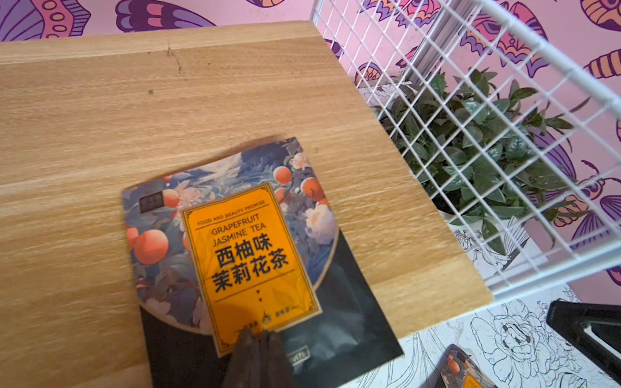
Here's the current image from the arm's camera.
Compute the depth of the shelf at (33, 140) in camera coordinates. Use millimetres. Its depth is about 118 mm.
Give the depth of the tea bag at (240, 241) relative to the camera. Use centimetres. Looks like 10.5 cm.
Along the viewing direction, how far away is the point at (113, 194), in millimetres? Looks like 115 mm.
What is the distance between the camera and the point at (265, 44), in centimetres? Roughly 19.2 cm from the viewpoint.
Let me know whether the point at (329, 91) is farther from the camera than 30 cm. no
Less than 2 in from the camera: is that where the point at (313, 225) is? no
